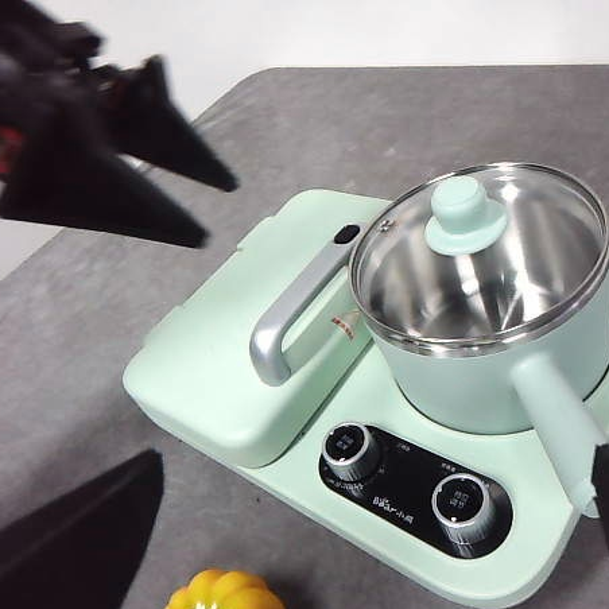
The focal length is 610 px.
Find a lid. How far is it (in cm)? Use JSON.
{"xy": [491, 252], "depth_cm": 34.7}
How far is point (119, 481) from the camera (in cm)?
10.6
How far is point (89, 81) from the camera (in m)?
0.32
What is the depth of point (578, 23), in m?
0.72
